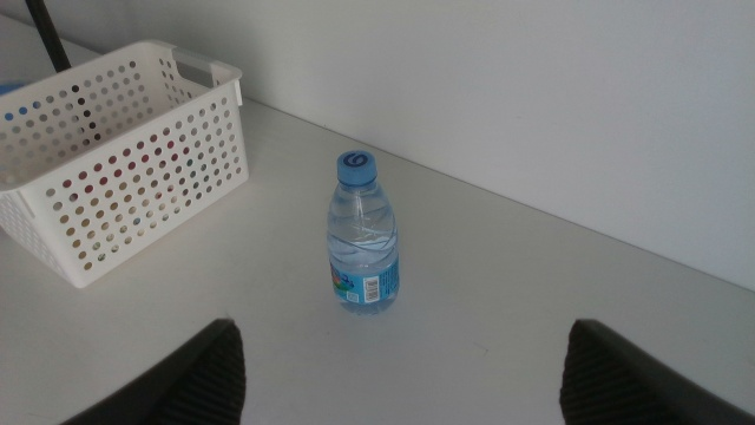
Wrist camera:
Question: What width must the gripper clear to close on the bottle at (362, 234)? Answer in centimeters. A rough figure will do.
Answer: 6

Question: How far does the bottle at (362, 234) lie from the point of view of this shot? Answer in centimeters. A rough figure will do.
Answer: 44

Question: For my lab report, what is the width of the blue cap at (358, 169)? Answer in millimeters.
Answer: 30

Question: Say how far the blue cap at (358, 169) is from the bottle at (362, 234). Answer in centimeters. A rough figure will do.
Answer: 6

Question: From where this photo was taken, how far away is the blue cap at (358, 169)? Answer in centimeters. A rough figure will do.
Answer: 42

